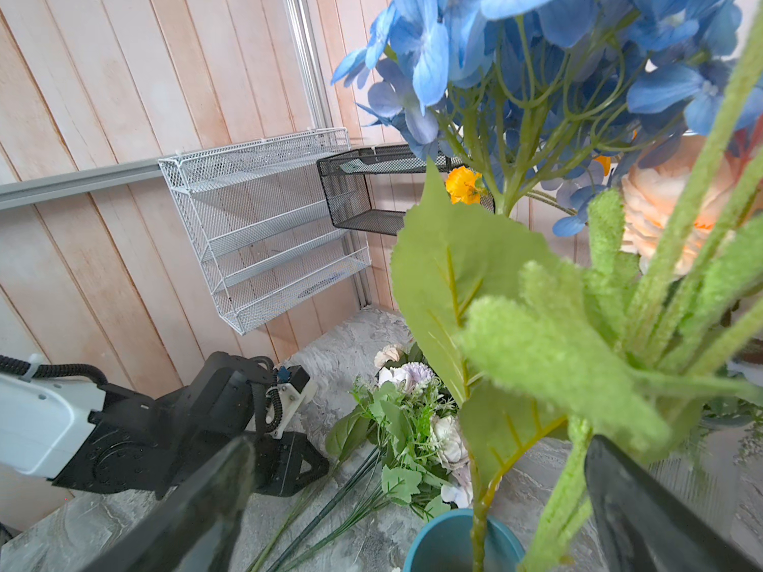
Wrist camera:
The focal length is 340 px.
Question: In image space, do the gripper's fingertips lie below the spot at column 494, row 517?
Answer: No.

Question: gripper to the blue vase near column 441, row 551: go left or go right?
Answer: For the blue vase near column 441, row 551, it's right.

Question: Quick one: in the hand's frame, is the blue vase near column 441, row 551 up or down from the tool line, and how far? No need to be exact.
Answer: Go 0.16 meters down.

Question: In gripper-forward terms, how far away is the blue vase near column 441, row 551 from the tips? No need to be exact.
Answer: Still 0.05 meters.

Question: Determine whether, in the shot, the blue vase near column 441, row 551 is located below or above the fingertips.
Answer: The blue vase near column 441, row 551 appears below the fingertips in the shot.

